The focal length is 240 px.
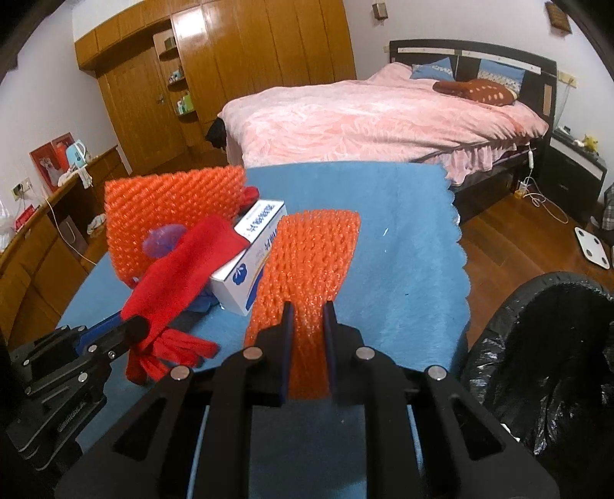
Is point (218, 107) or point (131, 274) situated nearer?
point (131, 274)

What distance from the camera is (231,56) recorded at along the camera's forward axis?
77.90 inches

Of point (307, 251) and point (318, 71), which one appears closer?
point (307, 251)

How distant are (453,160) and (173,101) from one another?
3.170 metres

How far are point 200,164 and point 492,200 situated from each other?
2663mm

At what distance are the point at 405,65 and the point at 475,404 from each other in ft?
8.714

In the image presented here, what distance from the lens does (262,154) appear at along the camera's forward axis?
0.526m

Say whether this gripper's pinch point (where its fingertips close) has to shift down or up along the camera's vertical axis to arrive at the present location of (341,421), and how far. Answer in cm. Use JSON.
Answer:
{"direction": "down", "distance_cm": 7.5}

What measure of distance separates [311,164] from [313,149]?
0.511ft

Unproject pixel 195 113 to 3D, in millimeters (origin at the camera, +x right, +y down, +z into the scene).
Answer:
(-1446, -1777, 2390)

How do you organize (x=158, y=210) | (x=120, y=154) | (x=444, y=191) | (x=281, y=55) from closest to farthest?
(x=158, y=210), (x=444, y=191), (x=281, y=55), (x=120, y=154)

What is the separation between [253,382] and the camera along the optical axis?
0.067m

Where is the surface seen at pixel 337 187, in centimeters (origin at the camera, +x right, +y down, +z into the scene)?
(4.2, -9.5, 33.5)

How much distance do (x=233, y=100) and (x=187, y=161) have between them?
151.1cm

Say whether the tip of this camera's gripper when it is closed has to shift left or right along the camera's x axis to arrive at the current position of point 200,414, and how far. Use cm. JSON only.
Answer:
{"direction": "left", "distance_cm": 3.7}

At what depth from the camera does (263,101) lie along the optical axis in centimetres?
111.3

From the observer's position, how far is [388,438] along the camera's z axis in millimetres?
41

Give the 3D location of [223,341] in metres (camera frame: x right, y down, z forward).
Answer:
(-0.075, 0.078, 0.186)

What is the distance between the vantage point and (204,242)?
0.182 meters

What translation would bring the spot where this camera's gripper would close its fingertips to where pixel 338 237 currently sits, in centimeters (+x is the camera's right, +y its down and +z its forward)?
(1.8, -4.6, 2.2)

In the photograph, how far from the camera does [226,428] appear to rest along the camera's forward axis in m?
0.044

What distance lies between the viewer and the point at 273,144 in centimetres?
53.3

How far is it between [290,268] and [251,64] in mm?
3139

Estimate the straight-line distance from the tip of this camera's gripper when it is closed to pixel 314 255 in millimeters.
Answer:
37

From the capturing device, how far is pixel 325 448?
0.366ft

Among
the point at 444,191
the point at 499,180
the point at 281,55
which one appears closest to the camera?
the point at 444,191

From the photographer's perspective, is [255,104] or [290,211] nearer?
[290,211]
